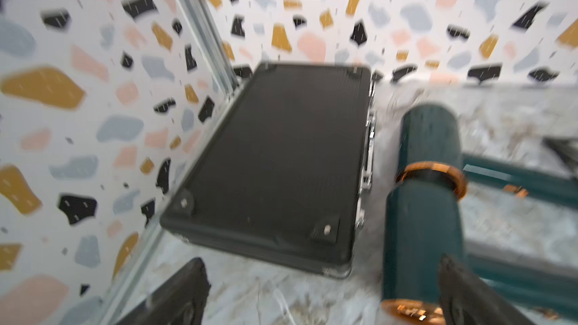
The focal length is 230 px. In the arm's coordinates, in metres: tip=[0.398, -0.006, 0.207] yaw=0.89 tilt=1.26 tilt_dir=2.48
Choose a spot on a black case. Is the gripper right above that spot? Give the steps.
Black case: at (275, 165)
Spot straight below the gripper: (330, 319)
Offset right in the image ≈ -0.060 m
Offset up in the image ≈ 0.136 m
Image right, in the arm's axes = (cos(yaw), sin(yaw)) = (cos(0.89), sin(0.89)) = (0.629, 0.777)
Image up, in the arm's axes = (-sin(yaw), cos(yaw)) = (-0.777, 0.629)
Move = offset right · image right + offset up · image up = -0.060 · (0.629, 0.777) + 0.136 · (-0.777, 0.629) = (-0.143, 0.039) m
Target = tip + move = (0.398, -0.006) + (-0.143, 0.039) = (0.255, 0.033) m
Distance to move = √((-0.143)² + 0.039²) = 0.148 m
Lined up (within 0.02 m)? 0.148 ≥ 0.02, so no
